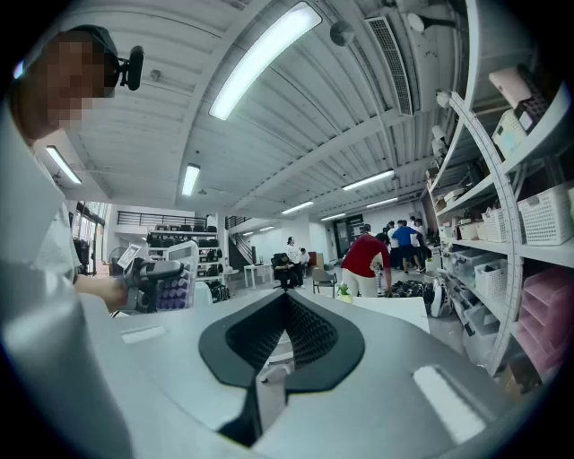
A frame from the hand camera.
Question: What is the distance between the camera and the surface at (249, 160) in feet? Roughly is fine. Say it as you would aloud.
Answer: eight feet

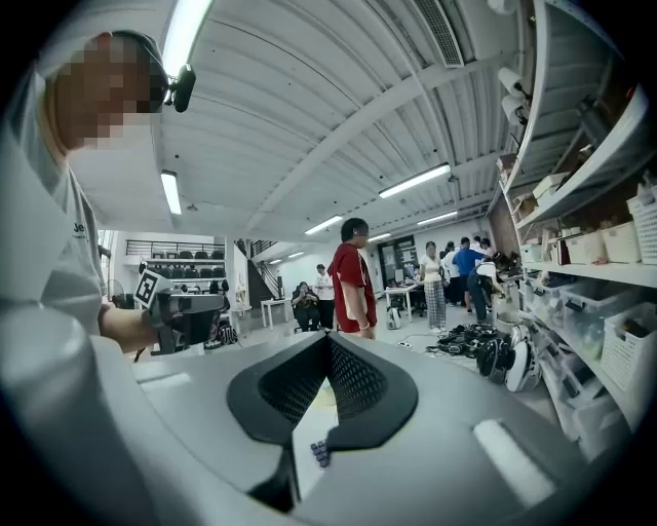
Question: What is the distance between the camera and the surface at (206, 220) in feet? Roughly is fine. Say it as you would aloud.
Answer: eleven feet

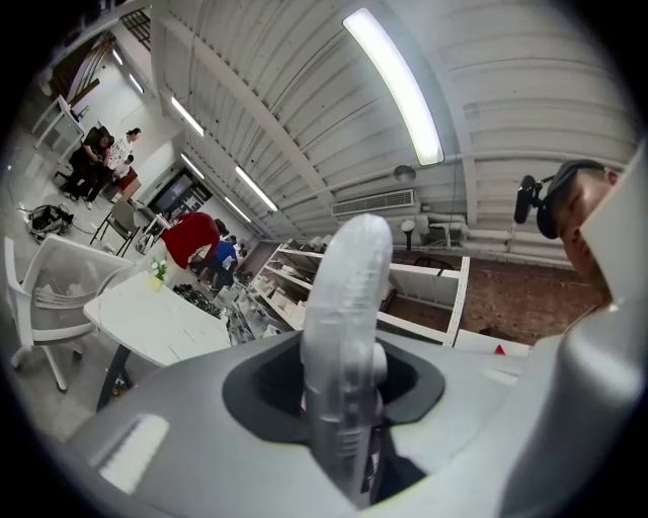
Question: What is the distance between the camera and the surface at (348, 156) in feet? Roughly is fine. Say it as you would aloud.
Answer: six feet

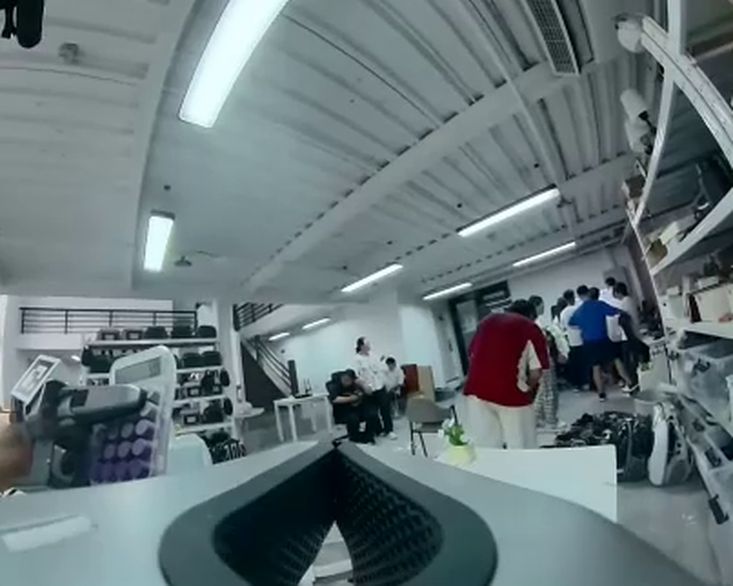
Question: What is the distance between the camera and the surface at (337, 79) in feet? Roughly is fine. Say it as you would aloud.
Answer: five feet

